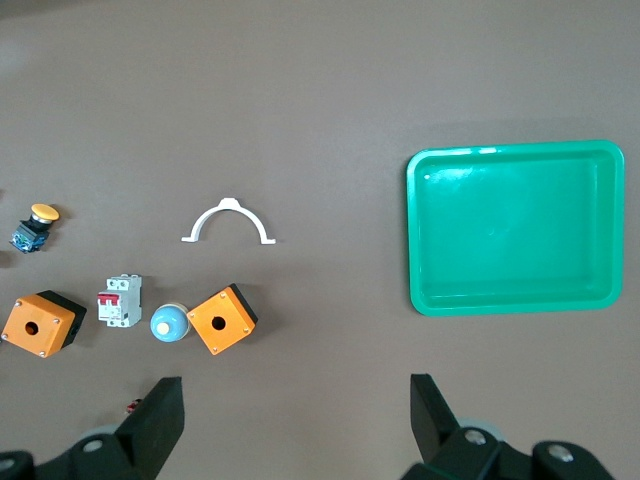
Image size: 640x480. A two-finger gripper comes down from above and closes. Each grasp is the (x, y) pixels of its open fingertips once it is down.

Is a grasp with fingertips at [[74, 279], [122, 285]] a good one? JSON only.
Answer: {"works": false, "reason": "finger_hits_object"}

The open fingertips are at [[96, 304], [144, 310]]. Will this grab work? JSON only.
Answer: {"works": true}

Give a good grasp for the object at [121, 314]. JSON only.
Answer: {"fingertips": [[95, 291], [145, 298]]}

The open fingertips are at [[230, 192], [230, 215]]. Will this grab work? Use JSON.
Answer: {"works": true}

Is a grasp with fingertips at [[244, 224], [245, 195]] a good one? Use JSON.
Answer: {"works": true}

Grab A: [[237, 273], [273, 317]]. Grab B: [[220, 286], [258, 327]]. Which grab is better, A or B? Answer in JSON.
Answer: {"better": "B", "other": "misses"}

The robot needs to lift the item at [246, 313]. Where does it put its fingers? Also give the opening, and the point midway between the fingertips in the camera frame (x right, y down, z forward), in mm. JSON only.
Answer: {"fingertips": [[222, 285], [255, 330]], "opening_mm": 90, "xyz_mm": [-133, 106, 617]}

